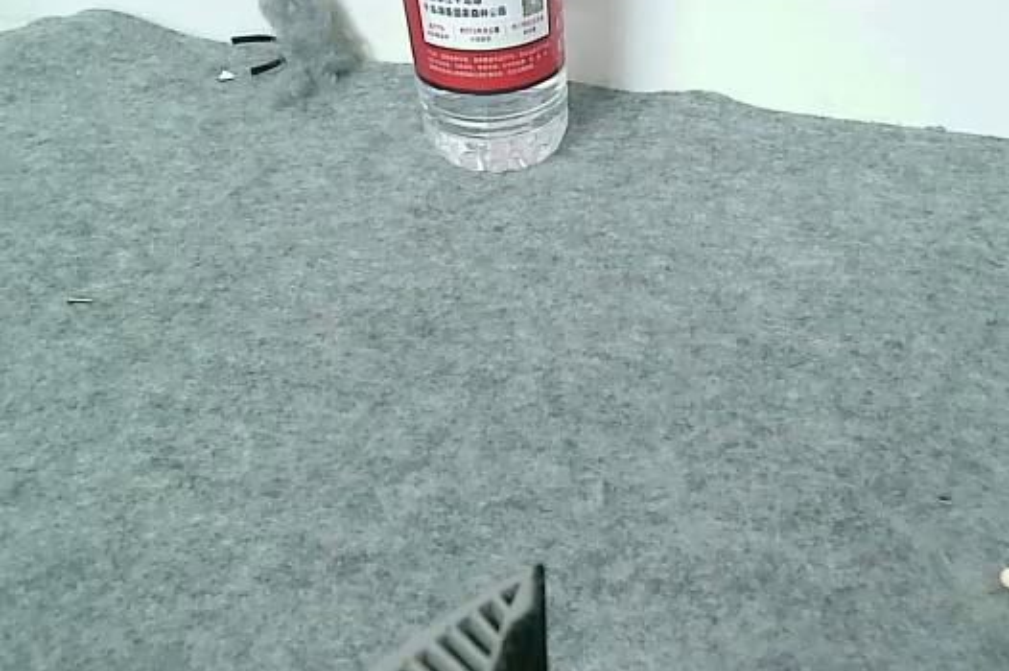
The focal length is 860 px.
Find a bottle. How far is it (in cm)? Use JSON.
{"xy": [490, 68], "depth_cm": 33.0}
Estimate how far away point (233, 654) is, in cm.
21.3
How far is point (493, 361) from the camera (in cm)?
28.4
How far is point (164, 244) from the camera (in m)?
0.33
